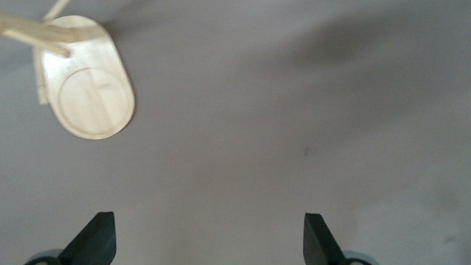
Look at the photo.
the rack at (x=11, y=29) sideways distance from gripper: 0.20 metres left
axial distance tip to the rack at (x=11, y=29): 0.15 metres
